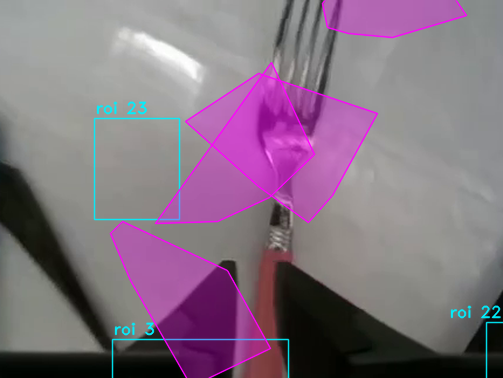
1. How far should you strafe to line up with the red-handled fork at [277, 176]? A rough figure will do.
14 mm right
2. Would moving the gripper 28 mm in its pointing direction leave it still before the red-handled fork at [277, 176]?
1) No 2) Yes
2
